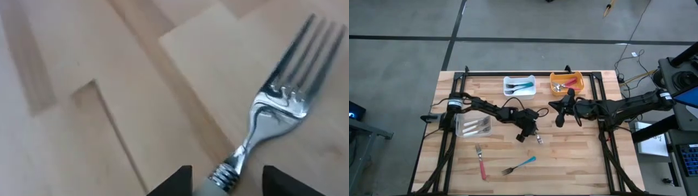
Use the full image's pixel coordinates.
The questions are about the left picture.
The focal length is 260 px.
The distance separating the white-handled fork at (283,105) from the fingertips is 3.9 centimeters.
